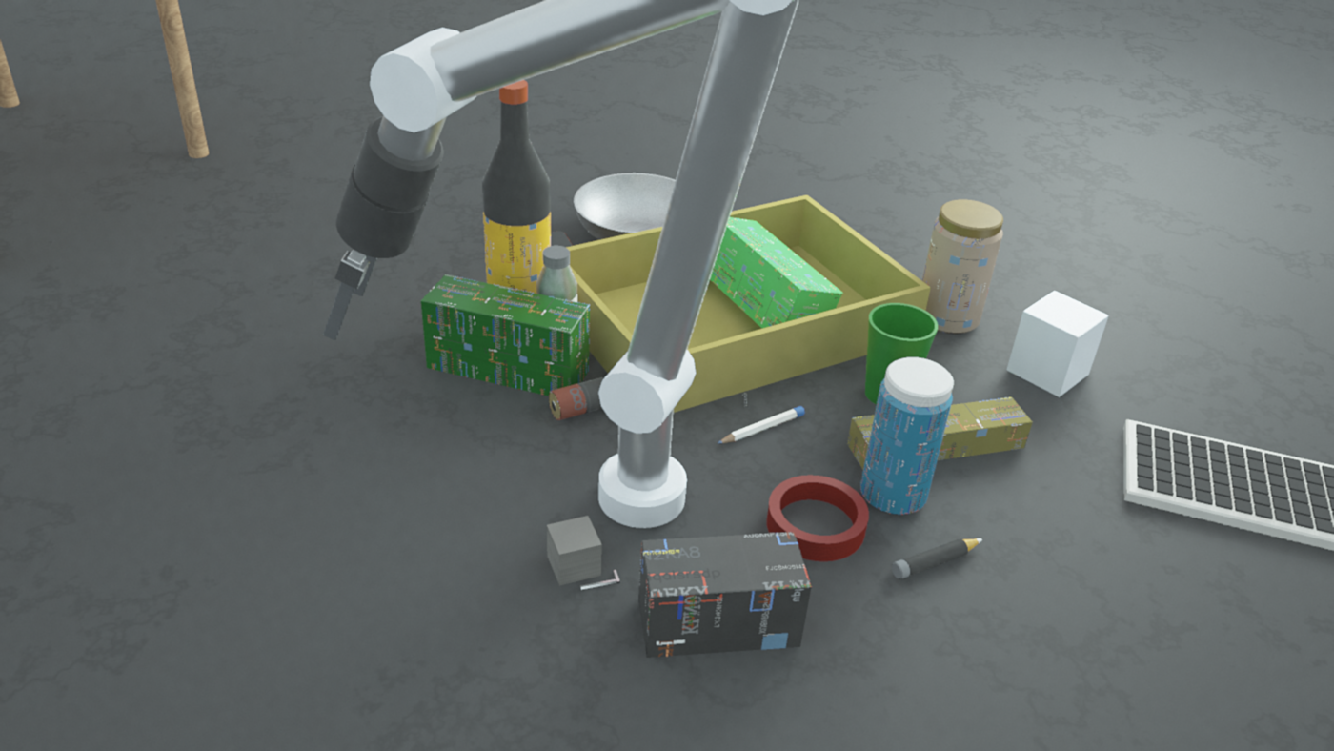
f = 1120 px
Input: I'd like to know the distance between the bowl located at column 623, row 204 and the cup located at column 893, row 347. (Unit: inches) Roughly is fine.
Output: About 21 inches
Input: Give me the range from the camera to the box located at column 769, row 276. (Unit: inches) Roughly is fine.
Output: About 52 inches
Input: More than 20 inches between the camera and the jar located at column 906, row 436?
Output: Yep
